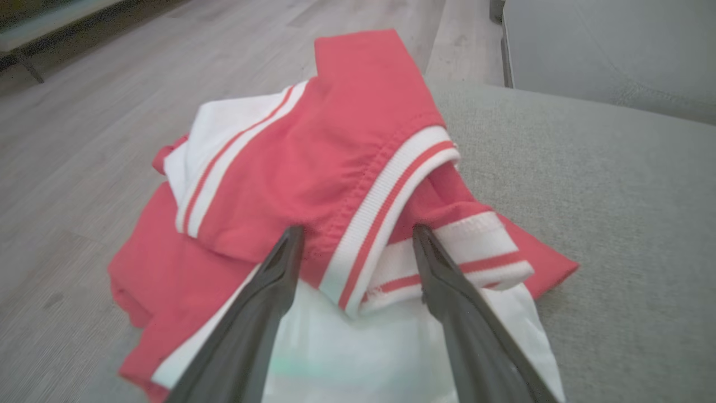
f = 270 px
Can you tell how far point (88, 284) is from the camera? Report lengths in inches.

22.2 inches

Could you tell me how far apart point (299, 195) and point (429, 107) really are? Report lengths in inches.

2.5 inches

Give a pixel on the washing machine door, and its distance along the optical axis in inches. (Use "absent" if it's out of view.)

absent

